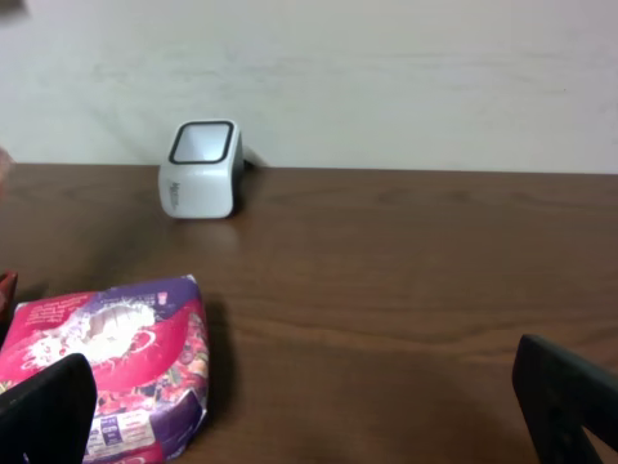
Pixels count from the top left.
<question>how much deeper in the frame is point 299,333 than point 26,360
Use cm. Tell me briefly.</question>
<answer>Point 299,333 is 9.3 cm farther back.</answer>
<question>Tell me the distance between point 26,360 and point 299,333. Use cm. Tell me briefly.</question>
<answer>Close to 18.6 cm.</answer>
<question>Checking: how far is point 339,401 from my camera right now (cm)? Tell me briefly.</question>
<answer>Its depth is about 28.0 cm.</answer>
